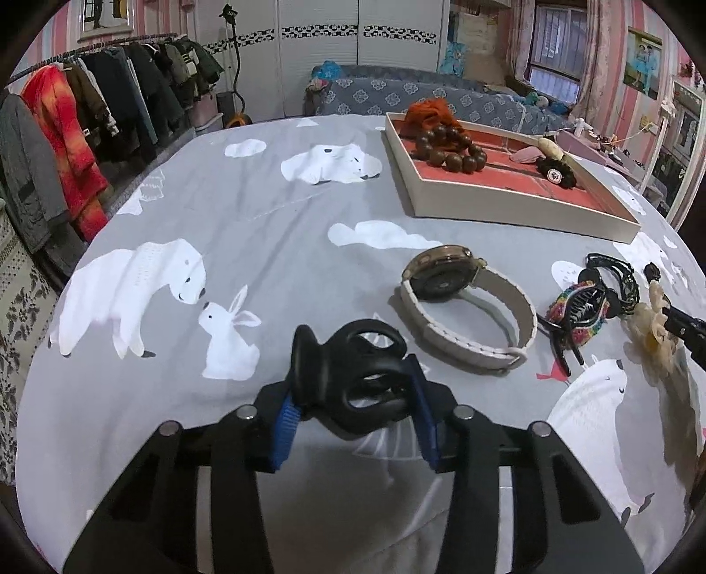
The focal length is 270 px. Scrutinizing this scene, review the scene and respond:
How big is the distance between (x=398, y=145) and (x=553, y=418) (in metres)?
0.28

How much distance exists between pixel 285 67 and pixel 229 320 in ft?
11.66

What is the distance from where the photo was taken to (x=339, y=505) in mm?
89

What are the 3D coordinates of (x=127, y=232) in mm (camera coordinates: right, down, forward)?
(-228, -57, 199)

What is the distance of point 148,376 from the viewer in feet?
0.39

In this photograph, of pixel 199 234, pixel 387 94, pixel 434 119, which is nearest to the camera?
pixel 199 234

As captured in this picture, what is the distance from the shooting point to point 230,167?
279 millimetres

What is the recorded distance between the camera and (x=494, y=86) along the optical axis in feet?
7.72

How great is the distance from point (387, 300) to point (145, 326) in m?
0.16

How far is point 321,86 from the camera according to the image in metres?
1.91

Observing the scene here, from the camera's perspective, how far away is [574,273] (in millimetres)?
180

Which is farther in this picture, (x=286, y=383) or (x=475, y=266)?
(x=475, y=266)

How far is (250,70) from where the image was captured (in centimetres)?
230.2

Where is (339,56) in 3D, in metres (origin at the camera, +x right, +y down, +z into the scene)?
(-0.164, -2.783, 2.358)

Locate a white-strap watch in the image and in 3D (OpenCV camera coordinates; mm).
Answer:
(468, 300), at (73, 7, 162)

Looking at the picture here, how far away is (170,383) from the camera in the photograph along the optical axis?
0.386 feet

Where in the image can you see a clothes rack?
(88, 102)

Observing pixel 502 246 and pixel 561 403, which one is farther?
pixel 502 246

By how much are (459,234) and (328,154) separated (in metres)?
0.19

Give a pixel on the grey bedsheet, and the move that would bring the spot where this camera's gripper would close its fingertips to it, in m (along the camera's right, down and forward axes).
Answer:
(247, 212), offset (-0.092, -0.102, 0.088)
